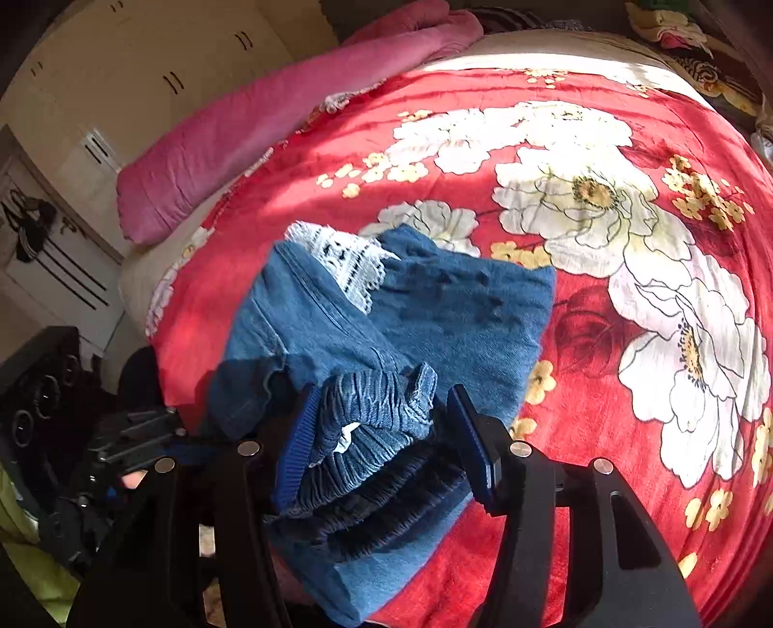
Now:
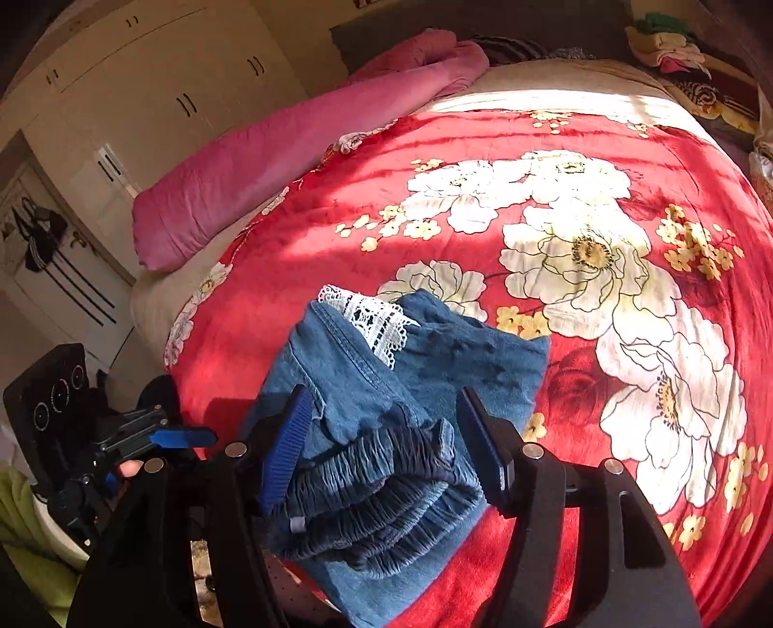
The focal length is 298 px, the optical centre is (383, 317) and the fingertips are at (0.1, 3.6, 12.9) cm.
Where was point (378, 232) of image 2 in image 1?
[360, 178]
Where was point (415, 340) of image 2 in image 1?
[395, 276]
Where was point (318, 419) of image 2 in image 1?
[279, 371]
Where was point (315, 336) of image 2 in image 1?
[279, 279]
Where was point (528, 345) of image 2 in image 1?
[530, 274]
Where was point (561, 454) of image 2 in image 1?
[573, 411]
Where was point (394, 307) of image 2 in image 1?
[370, 241]
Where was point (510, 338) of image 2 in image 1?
[508, 266]
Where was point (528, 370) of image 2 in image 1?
[531, 304]
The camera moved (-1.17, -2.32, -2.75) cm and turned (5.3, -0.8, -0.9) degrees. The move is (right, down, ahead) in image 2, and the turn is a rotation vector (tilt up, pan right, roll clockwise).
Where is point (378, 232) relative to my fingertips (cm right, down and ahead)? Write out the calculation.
Same point in image 1: (360, 178)
Lens distortion: too large to triangulate
Depth by eye ≈ 33.8 cm
Right of the camera ≈ -0.6 cm
Down from the camera ≈ -10.0 cm
Offset = (right, down, depth) - fingertips = (-0.6, -10.0, 33.8) - (0.1, 3.6, 12.9) = (-0.7, -13.6, 20.9) cm
Is that point where the fingertips would close? no
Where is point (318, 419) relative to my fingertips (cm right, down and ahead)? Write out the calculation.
Same point in image 1: (279, 371)
Lens distortion: small
With the camera's turn undone = (279, 371) rotated by (-5.3, 0.8, 0.9) degrees = (280, 398)
Shift in x = 280 - 318 = -38 px
Pixels from centre = 280 - 383 = -103 px
Depth = (focal length × move right - pixels from centre × move ahead) / shift = (298 × (-1.17) - (-103) × (-2.75)) / (-38) = (-348.66 - 283.25) / (-38) = -631.91 / (-38) = 16.6 cm
Right of the camera ≈ -3.9 cm
Down from the camera ≈ 6.0 cm
Offset = (right, down, depth) - fingertips = (-3.9, 6.0, 16.6) - (0.1, 3.6, 12.9) = (-4.0, 2.4, 3.7) cm
Is that point where the fingertips would close? no
